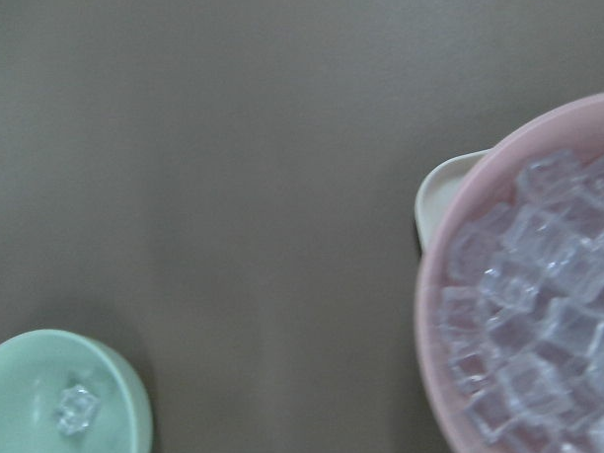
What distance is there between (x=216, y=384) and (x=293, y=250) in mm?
107

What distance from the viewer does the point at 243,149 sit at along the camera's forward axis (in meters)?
0.343

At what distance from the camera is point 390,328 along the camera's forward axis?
297 mm

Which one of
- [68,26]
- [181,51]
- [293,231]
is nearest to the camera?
[293,231]

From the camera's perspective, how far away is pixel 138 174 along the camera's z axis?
36.0 cm

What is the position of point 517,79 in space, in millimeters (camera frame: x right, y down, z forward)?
(146, -100, 308)

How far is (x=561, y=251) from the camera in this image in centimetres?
23.3

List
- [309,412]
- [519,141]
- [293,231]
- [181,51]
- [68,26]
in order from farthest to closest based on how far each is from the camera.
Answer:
[68,26] → [181,51] → [293,231] → [309,412] → [519,141]

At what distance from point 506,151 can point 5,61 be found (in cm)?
43.0

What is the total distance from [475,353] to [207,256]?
0.192 m

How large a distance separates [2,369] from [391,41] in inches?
13.85

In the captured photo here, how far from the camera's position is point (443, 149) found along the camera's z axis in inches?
12.20

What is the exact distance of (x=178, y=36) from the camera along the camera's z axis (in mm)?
375

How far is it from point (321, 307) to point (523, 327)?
0.127 metres

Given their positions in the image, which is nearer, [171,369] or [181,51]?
[171,369]

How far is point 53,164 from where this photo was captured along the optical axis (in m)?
0.380

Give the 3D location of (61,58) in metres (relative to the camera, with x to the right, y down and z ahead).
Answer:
(-0.209, -0.146, 0.398)

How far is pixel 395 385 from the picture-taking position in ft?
0.950

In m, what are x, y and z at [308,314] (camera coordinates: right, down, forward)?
(0.004, 0.060, 0.310)

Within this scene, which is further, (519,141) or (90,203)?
(90,203)

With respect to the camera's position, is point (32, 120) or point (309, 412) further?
point (32, 120)

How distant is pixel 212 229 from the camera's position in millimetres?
337
